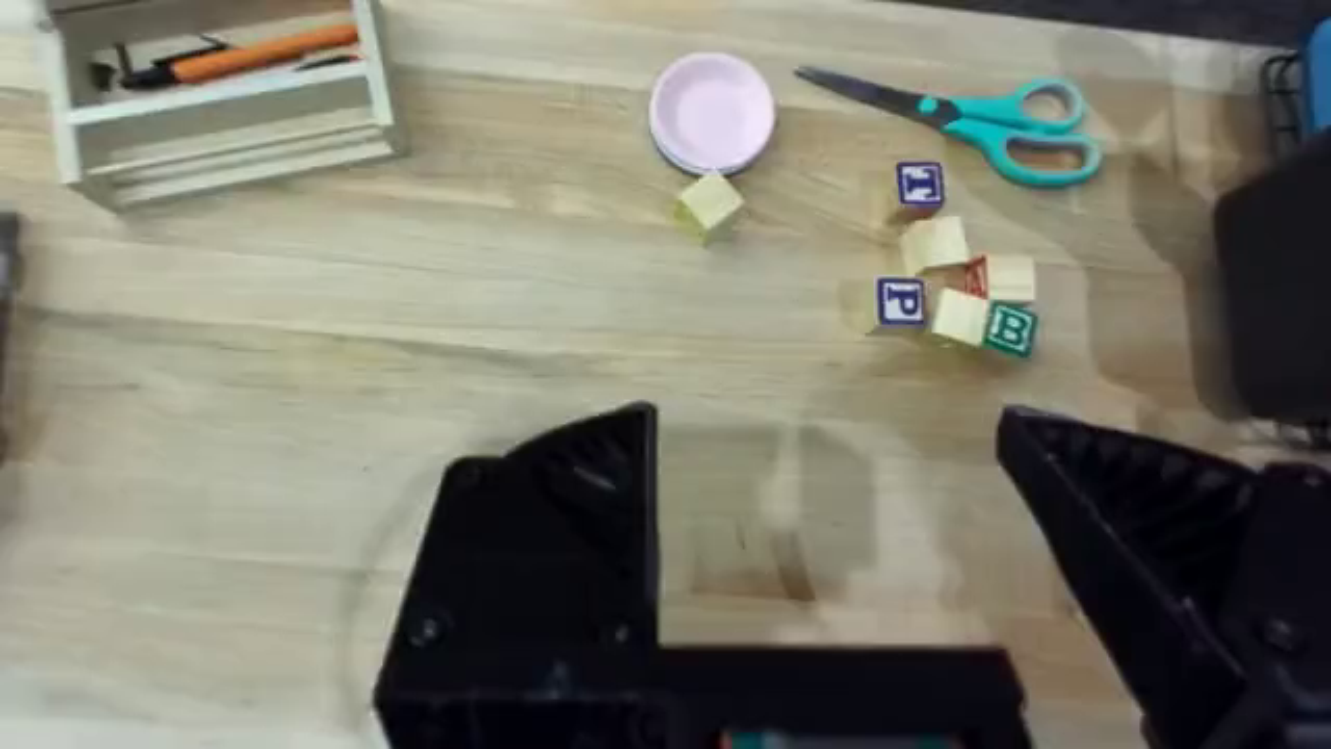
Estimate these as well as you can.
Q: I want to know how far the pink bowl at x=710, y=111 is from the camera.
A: Roughly 50.5cm.
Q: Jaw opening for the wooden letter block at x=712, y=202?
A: Roughly 3.7cm.
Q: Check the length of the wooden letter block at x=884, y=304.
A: Roughly 5.3cm.
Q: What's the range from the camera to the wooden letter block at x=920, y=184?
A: Roughly 47.8cm.
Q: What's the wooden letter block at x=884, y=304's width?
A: Roughly 3.3cm.
